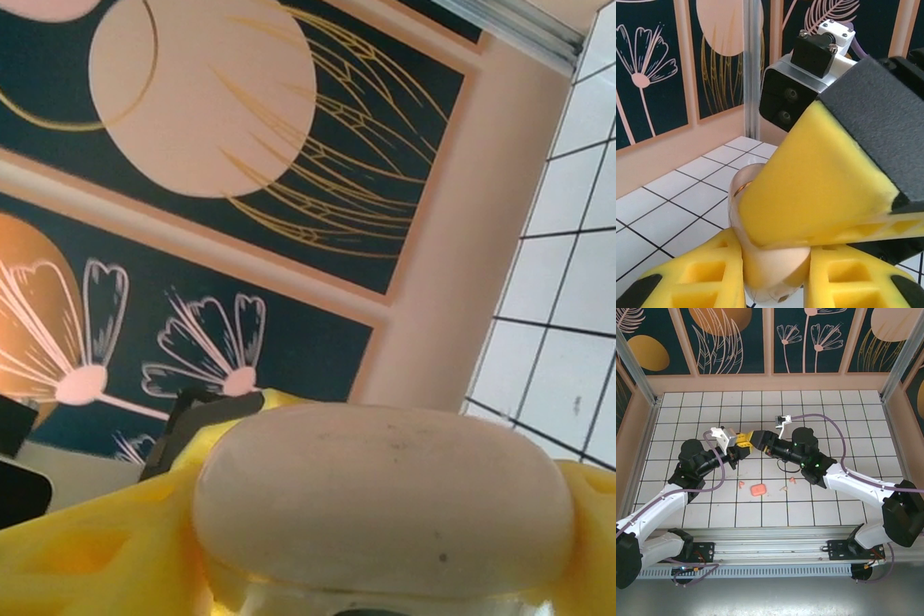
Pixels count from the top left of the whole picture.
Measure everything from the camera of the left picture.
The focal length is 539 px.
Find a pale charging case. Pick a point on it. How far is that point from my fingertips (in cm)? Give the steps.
Where the fingertips would meet: pixel (377, 493), depth ≈ 9.3 cm
Pale charging case: pixel (379, 473), depth ≈ 7.1 cm
Forward = object depth - fingertip depth = 7.1 - 9.3 = -2.2 cm
Right of the fingertips ≈ 0.0 cm
Down from the fingertips ≈ -1.1 cm
Straight-line distance = √(forward² + right² + down²) = √((-2.2)² + 0.0² + (-1.1)²) = 2.5 cm
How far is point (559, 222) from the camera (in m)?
0.579
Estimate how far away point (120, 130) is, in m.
0.589
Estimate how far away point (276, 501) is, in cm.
7.0
